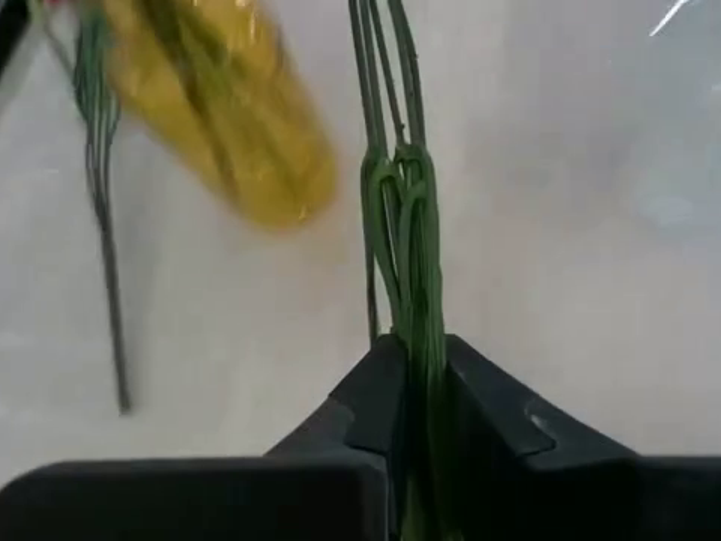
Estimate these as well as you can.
- What's the depth of point x=328, y=136 in this frame, in cm? Use a full sentence.
- In this image, the depth of point x=328, y=136 is roughly 26.1 cm.
- What's the depth of point x=705, y=56 in this frame, in cm? Use a full sentence.
- In this image, the depth of point x=705, y=56 is roughly 22.7 cm.
- What's the depth of point x=68, y=33 in this frame, in cm? Use a full sentence.
- In this image, the depth of point x=68, y=33 is roughly 33.9 cm.
- What's the depth of point x=66, y=391 in this frame, in cm? Use a full sentence.
- In this image, the depth of point x=66, y=391 is roughly 24.2 cm.
- What's the depth of point x=341, y=439 in this frame, in cm? Use a full sentence.
- In this image, the depth of point x=341, y=439 is roughly 6.2 cm.
- What's the depth of point x=54, y=143 in this frame, in cm? Use a full sentence.
- In this image, the depth of point x=54, y=143 is roughly 30.6 cm.
- What is the distance between the camera and point x=509, y=211, in cm? Use a full sentence.
- Point x=509, y=211 lies at roughly 22.3 cm from the camera.
